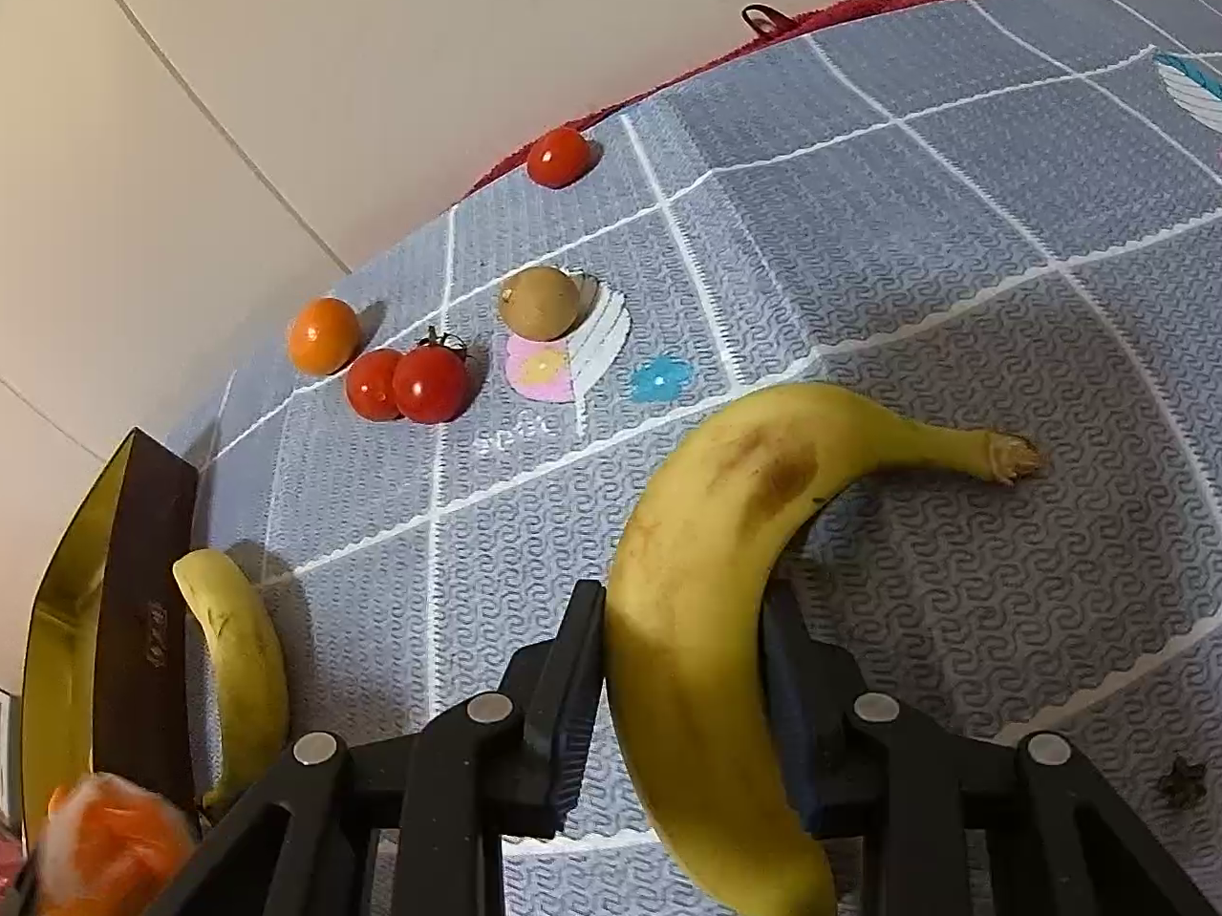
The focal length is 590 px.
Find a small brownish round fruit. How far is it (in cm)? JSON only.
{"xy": [541, 299], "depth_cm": 18.7}
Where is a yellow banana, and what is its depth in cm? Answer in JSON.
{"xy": [711, 523], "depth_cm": 11.3}
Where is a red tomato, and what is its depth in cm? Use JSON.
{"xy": [371, 377], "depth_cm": 20.1}
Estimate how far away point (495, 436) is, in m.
0.19
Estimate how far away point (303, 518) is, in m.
0.21
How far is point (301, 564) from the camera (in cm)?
19.8
